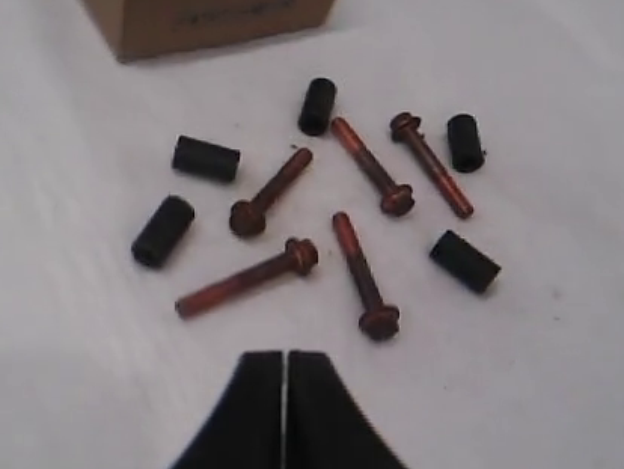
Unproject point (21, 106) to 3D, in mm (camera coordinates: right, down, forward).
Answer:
(-157, -69, 396)

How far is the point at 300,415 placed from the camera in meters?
0.096

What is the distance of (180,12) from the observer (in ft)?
1.359

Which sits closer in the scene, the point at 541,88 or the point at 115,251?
the point at 115,251

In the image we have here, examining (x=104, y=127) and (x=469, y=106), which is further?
(x=469, y=106)

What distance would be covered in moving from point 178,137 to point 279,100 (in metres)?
0.089

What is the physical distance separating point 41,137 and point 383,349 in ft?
0.683

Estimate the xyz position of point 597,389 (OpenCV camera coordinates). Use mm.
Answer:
(138, 75, 374)

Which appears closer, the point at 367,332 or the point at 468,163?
the point at 367,332

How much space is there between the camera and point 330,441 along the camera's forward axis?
89mm

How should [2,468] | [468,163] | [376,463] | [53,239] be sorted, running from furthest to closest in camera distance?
[468,163]
[53,239]
[2,468]
[376,463]

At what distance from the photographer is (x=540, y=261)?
417 mm

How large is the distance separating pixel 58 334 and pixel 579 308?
0.264 m

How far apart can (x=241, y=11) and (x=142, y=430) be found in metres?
0.254

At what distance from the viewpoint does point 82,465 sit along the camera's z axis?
298mm

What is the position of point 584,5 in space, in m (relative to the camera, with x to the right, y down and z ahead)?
(0.212, -0.179, 0.590)

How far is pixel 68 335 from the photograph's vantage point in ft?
1.078

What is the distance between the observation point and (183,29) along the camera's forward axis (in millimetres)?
425

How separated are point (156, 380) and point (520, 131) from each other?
0.285 m

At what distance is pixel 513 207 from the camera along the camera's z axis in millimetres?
438

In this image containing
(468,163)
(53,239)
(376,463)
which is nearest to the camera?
(376,463)

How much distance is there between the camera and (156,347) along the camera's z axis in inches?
13.16

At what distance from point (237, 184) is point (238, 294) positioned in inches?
2.77
